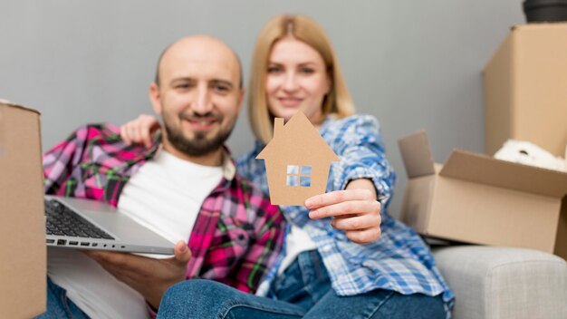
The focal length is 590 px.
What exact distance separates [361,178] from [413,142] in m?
0.42

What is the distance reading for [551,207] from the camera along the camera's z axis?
1.33 meters

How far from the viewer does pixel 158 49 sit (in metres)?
1.87

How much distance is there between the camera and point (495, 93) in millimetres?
1716

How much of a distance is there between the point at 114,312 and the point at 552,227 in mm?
972

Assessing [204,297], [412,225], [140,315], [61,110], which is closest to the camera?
[204,297]

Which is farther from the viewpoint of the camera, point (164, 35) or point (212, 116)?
point (164, 35)

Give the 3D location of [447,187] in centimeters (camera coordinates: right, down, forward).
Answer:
(38, 6, 134)

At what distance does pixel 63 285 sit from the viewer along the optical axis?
1.17 metres

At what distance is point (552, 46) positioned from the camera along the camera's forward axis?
1474 mm

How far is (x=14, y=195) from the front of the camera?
729 millimetres

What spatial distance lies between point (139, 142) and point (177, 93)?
18 cm

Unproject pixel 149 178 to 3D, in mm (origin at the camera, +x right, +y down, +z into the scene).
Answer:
(-322, 45, 1418)

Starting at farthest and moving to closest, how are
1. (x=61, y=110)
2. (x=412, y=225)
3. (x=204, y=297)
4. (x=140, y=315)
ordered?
(x=61, y=110) > (x=412, y=225) > (x=140, y=315) > (x=204, y=297)

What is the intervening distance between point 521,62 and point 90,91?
49.4 inches

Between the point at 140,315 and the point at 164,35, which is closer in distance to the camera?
the point at 140,315

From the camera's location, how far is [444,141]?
190 centimetres

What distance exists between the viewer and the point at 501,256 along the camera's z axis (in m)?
1.14

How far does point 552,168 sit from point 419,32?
0.74 metres

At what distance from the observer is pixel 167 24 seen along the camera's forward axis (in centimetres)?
187

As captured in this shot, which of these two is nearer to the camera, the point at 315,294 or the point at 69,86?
the point at 315,294

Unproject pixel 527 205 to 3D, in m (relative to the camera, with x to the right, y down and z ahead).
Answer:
(0.55, 0.10, 1.33)

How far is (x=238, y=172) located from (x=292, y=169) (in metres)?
0.41
